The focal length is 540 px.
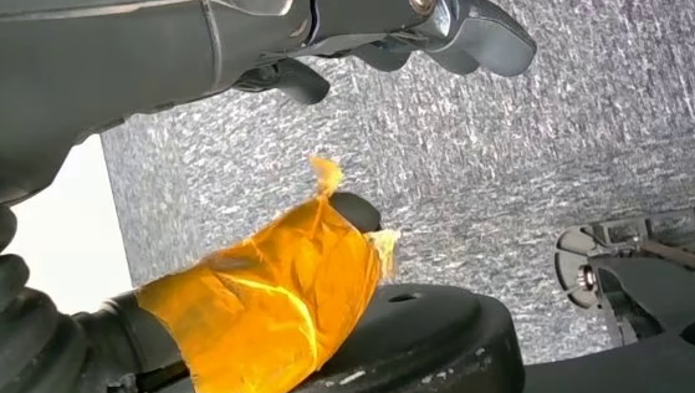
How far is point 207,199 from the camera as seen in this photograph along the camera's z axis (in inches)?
30.36

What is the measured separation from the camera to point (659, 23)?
1.123 feet

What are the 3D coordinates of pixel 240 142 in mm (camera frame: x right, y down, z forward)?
(-135, -69, 699)

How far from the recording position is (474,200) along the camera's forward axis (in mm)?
462

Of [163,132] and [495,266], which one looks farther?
[163,132]

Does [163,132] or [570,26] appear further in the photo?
[163,132]

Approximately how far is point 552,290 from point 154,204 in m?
0.658

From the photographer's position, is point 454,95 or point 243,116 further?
point 243,116

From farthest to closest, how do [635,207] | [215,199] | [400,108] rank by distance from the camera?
[215,199] > [400,108] > [635,207]

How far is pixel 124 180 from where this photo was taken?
93.4 centimetres

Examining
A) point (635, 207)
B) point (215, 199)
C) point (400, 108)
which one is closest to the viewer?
point (635, 207)

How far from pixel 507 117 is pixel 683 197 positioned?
142 millimetres

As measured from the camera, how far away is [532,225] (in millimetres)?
426

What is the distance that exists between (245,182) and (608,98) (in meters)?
0.460

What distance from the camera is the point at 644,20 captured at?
34.8cm

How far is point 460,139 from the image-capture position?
0.463m

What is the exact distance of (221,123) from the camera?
2.365 feet

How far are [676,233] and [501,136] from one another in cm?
15.0

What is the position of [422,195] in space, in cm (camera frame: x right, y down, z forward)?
(7.0, -0.1, 50.1)

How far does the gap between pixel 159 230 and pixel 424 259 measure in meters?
0.523

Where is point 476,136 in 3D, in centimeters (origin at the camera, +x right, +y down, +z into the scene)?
(11.0, -5.1, 45.2)

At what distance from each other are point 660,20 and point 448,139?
0.620ft

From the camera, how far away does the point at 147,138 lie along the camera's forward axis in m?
0.865
